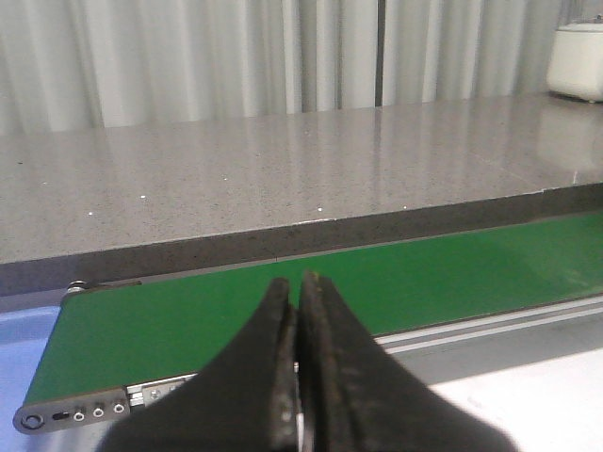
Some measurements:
Does the gap between the lens and the surface at 60,226 exceed 40 inches? Write 1 for yes and 0 for no.

0

how far is the surface at 239,380 from the surface at 60,226 in real life

23.5 inches.

From the camera's point of view, is the surface at 239,380 or the surface at 327,77 farther away?

The surface at 327,77.

Of the surface at 463,360 and the surface at 71,22, which lies nearer to the camera?

The surface at 463,360.

How far do you reckon the surface at 327,77 is from the surface at 71,22?

23.6 inches.

Need depth of the surface at 276,175 from the camera.

29.1 inches.

what is distance of the surface at 320,234 to the camera

22.8 inches.

